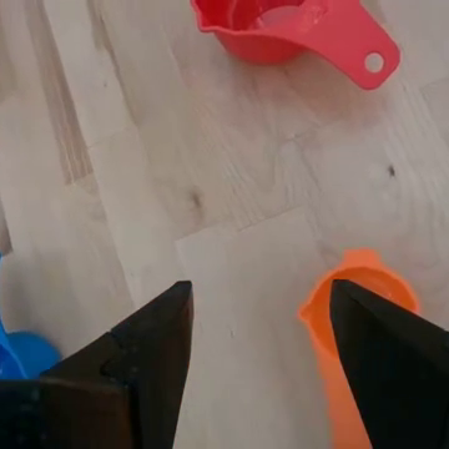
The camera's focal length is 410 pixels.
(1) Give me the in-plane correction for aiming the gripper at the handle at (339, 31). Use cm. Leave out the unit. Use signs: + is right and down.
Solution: 5.2, -7.7
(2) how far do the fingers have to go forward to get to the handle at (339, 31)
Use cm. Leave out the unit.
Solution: 14.5
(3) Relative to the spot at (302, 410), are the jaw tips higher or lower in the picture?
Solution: higher
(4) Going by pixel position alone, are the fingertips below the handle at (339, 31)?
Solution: yes
